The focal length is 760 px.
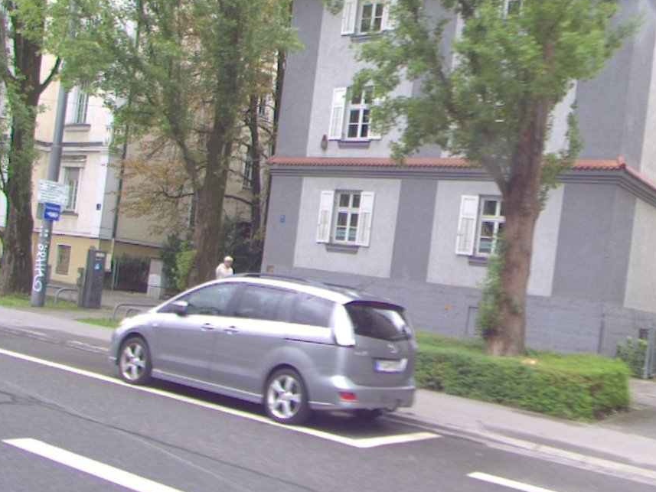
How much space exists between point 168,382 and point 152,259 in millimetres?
24051

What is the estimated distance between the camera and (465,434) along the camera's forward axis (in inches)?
361

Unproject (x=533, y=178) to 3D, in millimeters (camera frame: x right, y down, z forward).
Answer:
(3577, -1145, 12900)

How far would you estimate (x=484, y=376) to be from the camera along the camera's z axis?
11.9 m

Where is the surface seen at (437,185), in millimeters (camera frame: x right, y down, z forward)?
(3321, -1769, 22785)

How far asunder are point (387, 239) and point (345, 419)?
14.7m

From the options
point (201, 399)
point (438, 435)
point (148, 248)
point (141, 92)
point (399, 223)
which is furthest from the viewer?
point (148, 248)

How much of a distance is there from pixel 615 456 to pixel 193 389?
18.8ft

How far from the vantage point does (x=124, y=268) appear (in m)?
33.3

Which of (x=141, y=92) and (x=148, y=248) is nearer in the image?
(x=141, y=92)

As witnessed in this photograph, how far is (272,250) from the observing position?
27.2 meters

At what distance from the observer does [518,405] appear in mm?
11300

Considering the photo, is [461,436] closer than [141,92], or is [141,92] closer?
[461,436]

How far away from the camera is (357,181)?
81.7ft

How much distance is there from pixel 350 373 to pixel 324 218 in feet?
56.8

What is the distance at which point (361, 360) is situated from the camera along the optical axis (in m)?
8.53

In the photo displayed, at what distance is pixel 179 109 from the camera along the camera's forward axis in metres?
18.5

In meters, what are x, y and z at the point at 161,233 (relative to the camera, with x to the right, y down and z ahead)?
(-6.36, -0.42, 30.96)

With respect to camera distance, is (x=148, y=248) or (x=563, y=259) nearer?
(x=563, y=259)

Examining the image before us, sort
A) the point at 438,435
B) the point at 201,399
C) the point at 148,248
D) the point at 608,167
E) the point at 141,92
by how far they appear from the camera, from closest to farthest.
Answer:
the point at 438,435 → the point at 201,399 → the point at 141,92 → the point at 608,167 → the point at 148,248

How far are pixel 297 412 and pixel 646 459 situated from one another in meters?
4.15

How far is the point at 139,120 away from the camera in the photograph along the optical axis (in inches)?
786

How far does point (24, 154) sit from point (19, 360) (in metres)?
11.5
